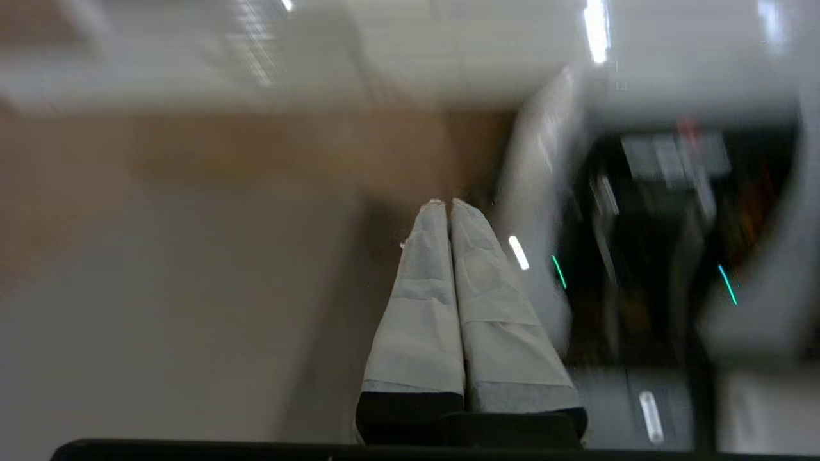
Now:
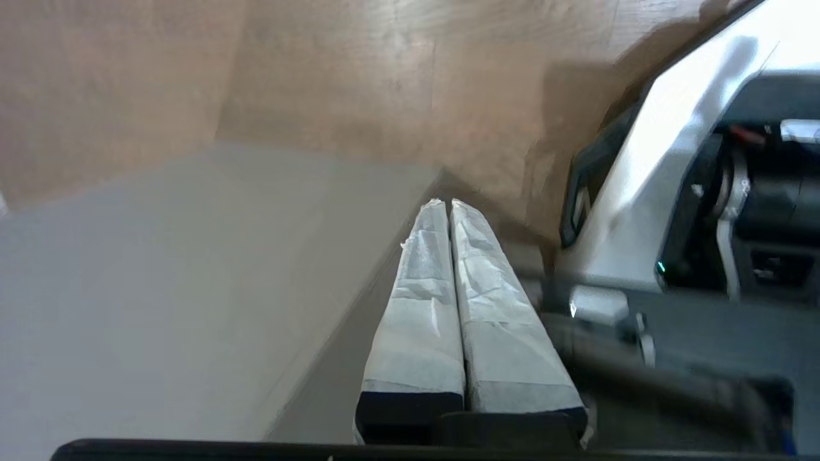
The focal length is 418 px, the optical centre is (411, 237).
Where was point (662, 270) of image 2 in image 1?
[559, 278]
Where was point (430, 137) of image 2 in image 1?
[346, 171]
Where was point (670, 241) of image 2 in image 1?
[561, 255]
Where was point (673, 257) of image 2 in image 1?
[566, 266]
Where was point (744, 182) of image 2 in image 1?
[611, 201]
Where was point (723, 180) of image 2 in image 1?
[595, 201]
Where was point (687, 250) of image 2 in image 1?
[577, 259]
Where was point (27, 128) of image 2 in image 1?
out of view
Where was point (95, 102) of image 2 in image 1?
out of view
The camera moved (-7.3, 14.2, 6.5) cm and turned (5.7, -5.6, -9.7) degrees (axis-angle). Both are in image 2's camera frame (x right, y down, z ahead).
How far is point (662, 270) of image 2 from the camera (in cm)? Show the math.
Match in image 1: (559, 278)
Lens distortion: small
Without the rotation = (559, 278) rotated by (-5.7, 5.6, 9.7) degrees = (596, 352)
Shift in y = 352 - 270 = 82 px
Pixels from centre = 352 - 237 = 115 px
Depth = (focal length × move down - pixels from centre × move ahead) / shift = (418 × 14.2 - 115 × 6.5) / 82 = (5935.6 - 747.5) / 82 = 5188.1 / 82 = 63.3 cm
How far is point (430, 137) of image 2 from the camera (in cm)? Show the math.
Match in image 1: (346, 171)
Lens distortion: small
Without the rotation = (346, 171) rotated by (-5.7, 5.6, 9.7) degrees = (396, 207)
Shift in y = 207 - 137 = 70 px
Pixels from centre = 207 - 237 = -30 px
Depth = (focal length × move down - pixels from centre × move ahead) / shift = (418 × 14.2 - (-30) × 6.5) / 70 = (5935.6 - (-195)) / 70 = 6130.6 / 70 = 87.6 cm
